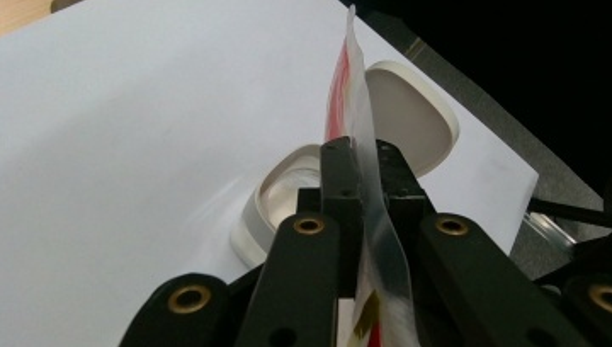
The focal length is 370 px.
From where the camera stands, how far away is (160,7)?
0.384 metres

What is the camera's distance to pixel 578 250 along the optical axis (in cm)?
126.6

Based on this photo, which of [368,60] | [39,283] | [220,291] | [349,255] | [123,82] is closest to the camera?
[220,291]

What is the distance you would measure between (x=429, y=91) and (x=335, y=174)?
13.1cm

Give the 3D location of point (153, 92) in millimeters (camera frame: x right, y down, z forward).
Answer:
(-140, -75, 344)

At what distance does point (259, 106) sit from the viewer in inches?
14.77

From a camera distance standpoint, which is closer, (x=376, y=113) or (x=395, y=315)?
(x=395, y=315)

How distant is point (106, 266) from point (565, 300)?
29.4 cm

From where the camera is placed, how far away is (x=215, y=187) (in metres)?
0.328

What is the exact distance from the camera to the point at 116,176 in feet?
1.002

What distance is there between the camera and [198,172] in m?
0.328

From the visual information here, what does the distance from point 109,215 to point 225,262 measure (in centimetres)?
9.7

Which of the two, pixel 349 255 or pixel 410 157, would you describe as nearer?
pixel 349 255

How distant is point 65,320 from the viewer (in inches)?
10.18

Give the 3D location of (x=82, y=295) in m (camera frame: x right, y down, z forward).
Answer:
(-0.158, 0.086, 0.267)

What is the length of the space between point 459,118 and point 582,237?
1203mm

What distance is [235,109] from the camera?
0.365 m

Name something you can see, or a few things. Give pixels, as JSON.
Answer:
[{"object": "container", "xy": [277, 206]}]
